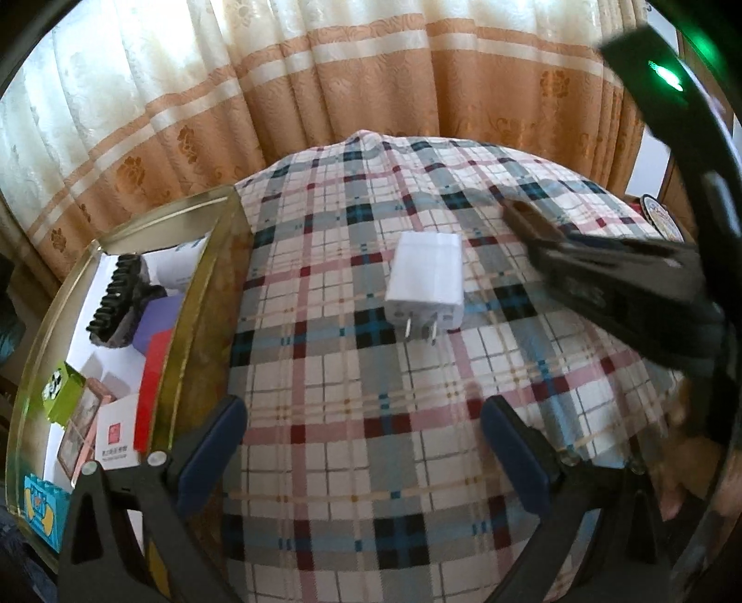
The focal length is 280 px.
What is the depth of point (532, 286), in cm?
14.7
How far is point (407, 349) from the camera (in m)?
0.139
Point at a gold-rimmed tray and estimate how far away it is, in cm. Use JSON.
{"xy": [204, 297], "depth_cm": 13.1}
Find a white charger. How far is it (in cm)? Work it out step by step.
Location: (427, 283)
Edge pixels: (387, 282), (464, 290)
Size in pixels = √((464 - 387)² + (290 - 282)²) = 77 px
Actual size ≈ 3.8 cm
Distance = focal length × actual size / size in pixels = 280 × 3.8 / 77 = 13.8 cm
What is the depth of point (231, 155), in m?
0.451
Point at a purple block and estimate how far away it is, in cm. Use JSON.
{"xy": [156, 320], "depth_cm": 14.3}
